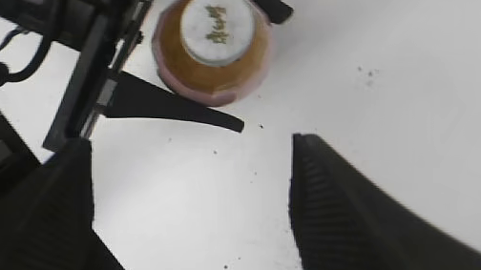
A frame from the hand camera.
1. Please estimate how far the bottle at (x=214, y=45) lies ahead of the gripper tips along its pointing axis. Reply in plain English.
The approach-axis offset between the TCP and the bottle at (x=214, y=45) is 6.6 centimeters.
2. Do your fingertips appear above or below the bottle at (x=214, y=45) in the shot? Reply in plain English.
The fingertips appear below the bottle at (x=214, y=45) in the shot.
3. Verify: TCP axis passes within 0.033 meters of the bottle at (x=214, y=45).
Yep
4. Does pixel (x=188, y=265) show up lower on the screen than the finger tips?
Yep.
